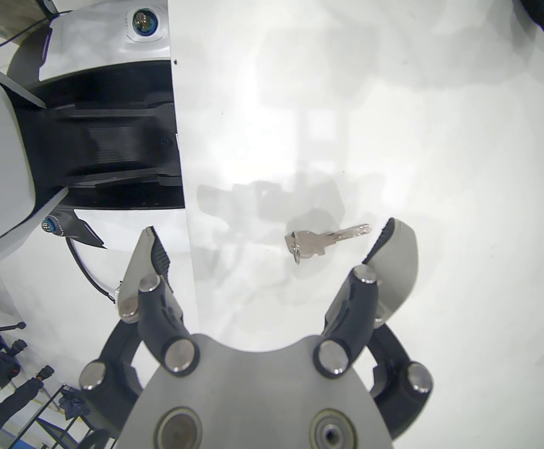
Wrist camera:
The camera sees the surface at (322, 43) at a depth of 11.9 centimeters.
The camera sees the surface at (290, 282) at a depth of 18.5 centimeters.
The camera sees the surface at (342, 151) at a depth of 14.0 centimeters.
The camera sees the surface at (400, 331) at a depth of 18.7 centimeters.
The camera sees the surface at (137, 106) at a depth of 47.4 centimeters.
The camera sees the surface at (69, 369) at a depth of 156.3 centimeters.
